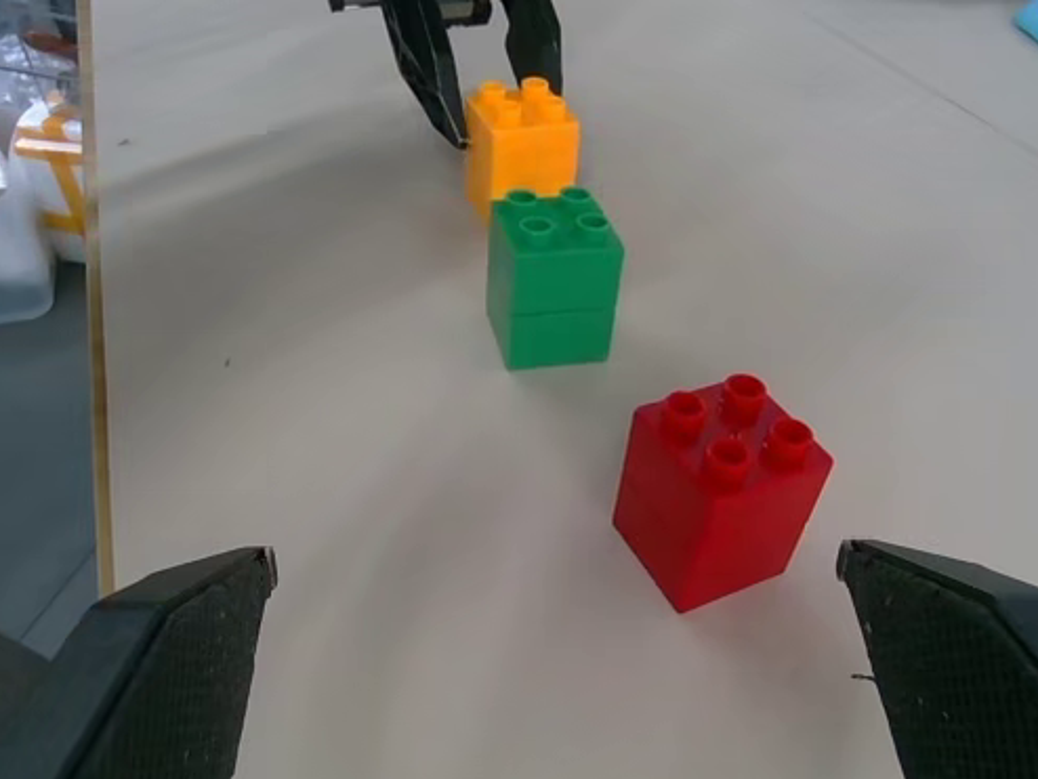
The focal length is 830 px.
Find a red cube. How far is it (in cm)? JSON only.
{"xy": [725, 494], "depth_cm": 16.9}
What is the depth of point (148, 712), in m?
0.067
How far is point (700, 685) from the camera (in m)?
0.180
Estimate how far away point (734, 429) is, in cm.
18.5
